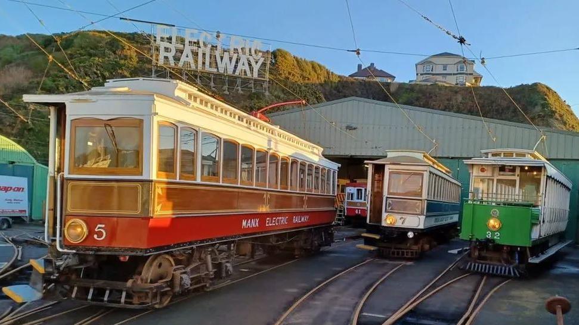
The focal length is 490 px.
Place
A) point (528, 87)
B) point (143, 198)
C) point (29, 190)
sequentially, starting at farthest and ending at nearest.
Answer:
point (528, 87)
point (29, 190)
point (143, 198)

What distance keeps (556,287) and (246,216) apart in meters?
6.91

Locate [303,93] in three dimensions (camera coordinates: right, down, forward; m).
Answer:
(1.42, -7.17, 51.06)

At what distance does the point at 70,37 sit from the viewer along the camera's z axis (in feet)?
153

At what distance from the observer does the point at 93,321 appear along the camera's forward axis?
673cm

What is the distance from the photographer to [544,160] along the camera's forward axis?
42.1 ft

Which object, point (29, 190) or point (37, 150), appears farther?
point (37, 150)

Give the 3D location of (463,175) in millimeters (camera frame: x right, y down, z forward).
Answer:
(9524, 704, 27156)

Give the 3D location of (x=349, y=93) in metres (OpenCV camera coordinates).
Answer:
(7.11, -8.20, 58.44)

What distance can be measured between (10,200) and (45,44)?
30338 millimetres

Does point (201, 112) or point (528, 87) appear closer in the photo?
point (201, 112)

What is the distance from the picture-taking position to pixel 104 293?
700 centimetres

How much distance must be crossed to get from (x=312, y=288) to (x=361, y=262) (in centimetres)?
445

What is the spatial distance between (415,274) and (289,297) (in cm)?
439

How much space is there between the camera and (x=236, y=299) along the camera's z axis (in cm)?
845

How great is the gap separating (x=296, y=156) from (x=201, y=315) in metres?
6.16

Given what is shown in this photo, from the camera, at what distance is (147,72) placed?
43.0 meters

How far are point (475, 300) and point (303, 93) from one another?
43279 millimetres

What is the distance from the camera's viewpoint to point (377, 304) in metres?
8.50

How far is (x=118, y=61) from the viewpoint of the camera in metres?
42.4

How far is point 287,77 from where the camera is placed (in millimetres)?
53656

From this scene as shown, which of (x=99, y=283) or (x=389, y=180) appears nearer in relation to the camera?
(x=99, y=283)

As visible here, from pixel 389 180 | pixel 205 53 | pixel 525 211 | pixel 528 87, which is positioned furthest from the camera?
pixel 528 87
